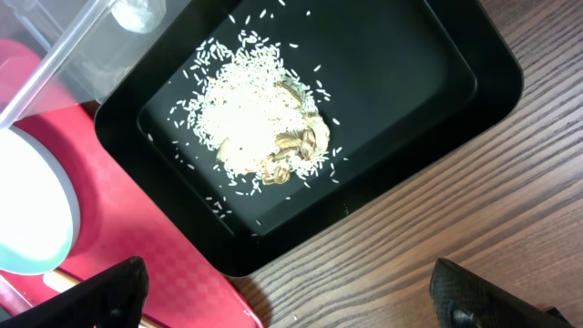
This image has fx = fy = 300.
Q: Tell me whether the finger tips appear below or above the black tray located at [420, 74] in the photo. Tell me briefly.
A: In the photo, the finger tips are below the black tray located at [420, 74].
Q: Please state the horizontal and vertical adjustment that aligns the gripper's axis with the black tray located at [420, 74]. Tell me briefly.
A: Go 0.098 meters to the right and 0.040 meters up.
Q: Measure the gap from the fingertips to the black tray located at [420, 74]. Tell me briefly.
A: approx 0.189 meters
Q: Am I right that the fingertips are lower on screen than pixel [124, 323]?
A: No.
